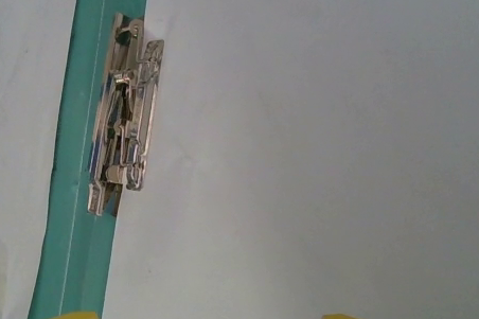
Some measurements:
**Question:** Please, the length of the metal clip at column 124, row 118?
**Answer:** close to 88 mm

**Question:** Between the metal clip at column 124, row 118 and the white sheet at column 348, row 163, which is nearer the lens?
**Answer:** Should be the white sheet.

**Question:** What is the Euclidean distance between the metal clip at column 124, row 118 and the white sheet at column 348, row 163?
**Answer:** I get 108 mm.

